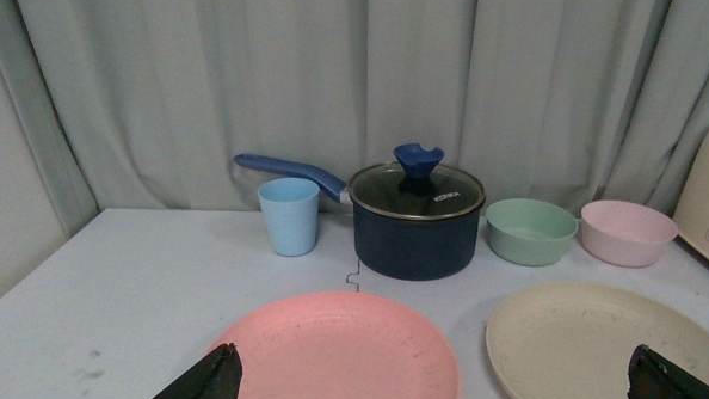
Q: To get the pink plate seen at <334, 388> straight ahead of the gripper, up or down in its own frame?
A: down
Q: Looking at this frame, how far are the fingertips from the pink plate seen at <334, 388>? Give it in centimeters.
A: 34.2
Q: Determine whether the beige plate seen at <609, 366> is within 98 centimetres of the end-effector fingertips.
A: Yes.
